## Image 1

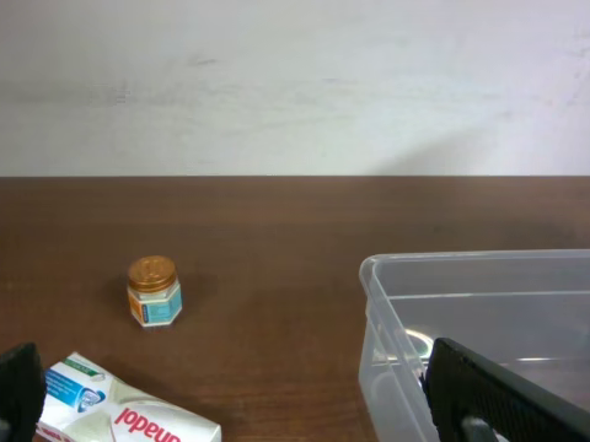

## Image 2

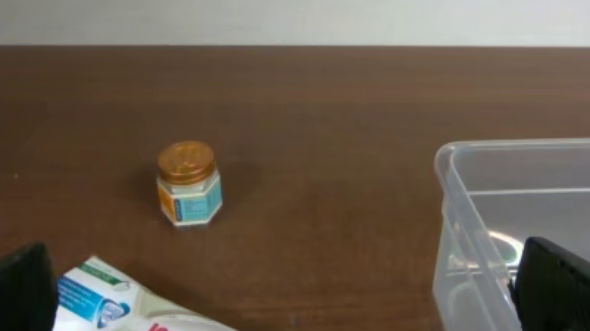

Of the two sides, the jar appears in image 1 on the left.
